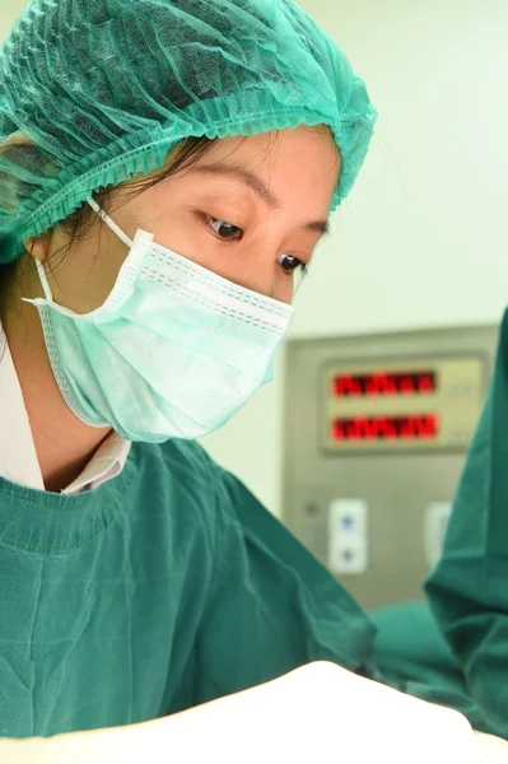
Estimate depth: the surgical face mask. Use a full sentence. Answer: The camera sees the surgical face mask at a depth of 794 mm.
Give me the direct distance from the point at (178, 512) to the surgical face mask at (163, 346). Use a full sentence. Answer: The segment joining the point at (178, 512) and the surgical face mask at (163, 346) has a length of 175 mm.
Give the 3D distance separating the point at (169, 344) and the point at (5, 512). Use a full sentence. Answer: The 3D distance between the point at (169, 344) and the point at (5, 512) comes to 144 mm.
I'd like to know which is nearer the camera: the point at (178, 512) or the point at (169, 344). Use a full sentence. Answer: From the camera's viewpoint, the closer of the point at (178, 512) and the point at (169, 344) is the point at (169, 344).
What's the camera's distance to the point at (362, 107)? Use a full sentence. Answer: The distance from the camera to the point at (362, 107) is 833 mm.
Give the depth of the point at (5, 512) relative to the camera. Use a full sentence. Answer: The point at (5, 512) is at a depth of 783 mm.
